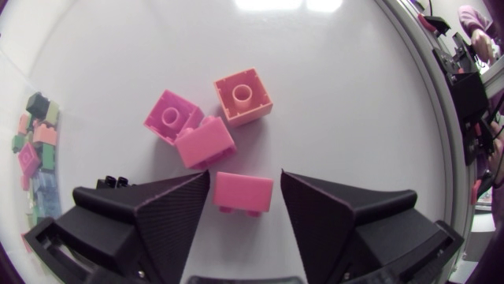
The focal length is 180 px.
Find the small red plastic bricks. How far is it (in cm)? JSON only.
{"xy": [244, 191], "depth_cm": 9.3}
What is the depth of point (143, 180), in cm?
12.5
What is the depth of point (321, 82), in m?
0.143
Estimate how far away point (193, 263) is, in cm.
10.7
